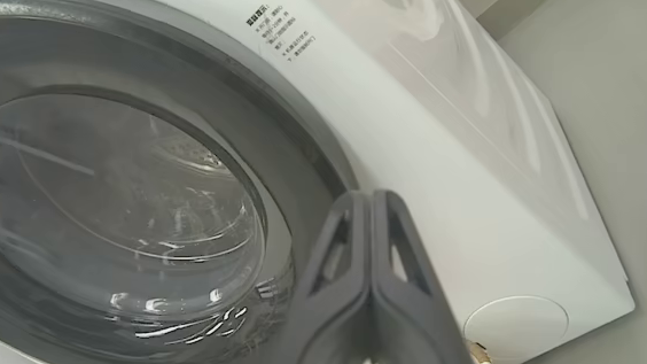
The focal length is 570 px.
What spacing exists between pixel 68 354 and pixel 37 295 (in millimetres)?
76

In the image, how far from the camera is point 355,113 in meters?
0.46

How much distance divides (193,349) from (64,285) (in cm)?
16.1

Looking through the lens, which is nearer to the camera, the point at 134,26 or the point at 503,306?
the point at 134,26

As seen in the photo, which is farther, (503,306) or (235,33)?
(503,306)

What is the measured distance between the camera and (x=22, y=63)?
16.94 inches

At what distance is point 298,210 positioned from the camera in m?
0.48

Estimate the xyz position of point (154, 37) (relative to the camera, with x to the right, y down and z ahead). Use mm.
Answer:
(-119, -102, 393)

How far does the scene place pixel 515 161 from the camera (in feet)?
1.75

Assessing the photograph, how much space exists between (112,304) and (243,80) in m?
0.39

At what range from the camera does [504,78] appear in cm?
68.6

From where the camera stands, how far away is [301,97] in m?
0.44

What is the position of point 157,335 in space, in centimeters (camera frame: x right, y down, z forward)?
(-18.7, 17.2, 66.8)

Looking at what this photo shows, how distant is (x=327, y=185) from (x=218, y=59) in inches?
5.07

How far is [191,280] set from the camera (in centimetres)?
67.6

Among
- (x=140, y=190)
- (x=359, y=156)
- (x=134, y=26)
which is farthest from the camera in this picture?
(x=140, y=190)

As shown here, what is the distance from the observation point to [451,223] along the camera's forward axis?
515mm

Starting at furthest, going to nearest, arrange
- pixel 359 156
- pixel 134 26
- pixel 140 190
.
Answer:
pixel 140 190
pixel 359 156
pixel 134 26

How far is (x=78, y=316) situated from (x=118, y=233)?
100 mm

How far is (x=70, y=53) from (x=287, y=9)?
0.17m

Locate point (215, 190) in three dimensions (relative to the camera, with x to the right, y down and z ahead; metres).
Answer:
(-0.111, 0.007, 0.585)

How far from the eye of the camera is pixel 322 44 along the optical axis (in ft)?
1.39

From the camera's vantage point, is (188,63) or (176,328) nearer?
(188,63)
